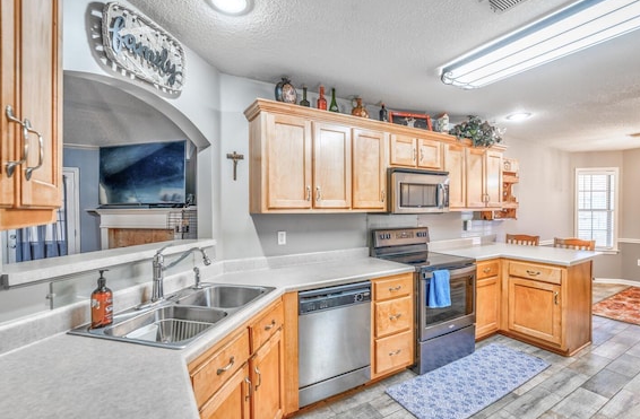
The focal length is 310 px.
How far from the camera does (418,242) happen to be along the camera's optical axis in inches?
132

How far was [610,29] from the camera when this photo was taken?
5.73 feet

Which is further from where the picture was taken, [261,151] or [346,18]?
[261,151]

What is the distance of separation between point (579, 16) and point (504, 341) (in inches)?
115

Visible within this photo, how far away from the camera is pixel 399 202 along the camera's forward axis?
9.44 ft

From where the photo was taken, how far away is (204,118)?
2.27 meters

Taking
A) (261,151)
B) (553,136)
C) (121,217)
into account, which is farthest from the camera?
(553,136)

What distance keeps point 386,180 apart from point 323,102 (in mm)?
902

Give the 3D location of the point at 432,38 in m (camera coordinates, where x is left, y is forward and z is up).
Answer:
(-0.73, 1.99, 1.11)

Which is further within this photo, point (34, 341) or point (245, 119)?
point (245, 119)

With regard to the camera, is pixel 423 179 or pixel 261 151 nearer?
pixel 261 151

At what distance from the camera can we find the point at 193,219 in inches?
107

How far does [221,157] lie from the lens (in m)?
2.45

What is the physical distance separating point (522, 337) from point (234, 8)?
3840mm

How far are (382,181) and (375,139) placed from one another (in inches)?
15.3

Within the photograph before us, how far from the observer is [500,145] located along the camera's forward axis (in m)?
3.79

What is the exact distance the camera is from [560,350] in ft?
9.45

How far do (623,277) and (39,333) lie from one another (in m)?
7.91

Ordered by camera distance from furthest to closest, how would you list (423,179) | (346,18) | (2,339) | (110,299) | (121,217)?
(121,217) → (423,179) → (346,18) → (110,299) → (2,339)

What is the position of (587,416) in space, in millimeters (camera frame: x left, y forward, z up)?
(-1830, 2046, -1415)

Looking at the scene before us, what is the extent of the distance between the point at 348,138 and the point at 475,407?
2256 millimetres

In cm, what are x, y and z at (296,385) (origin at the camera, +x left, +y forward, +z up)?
(15, 204, -118)

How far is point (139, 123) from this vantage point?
3513 millimetres
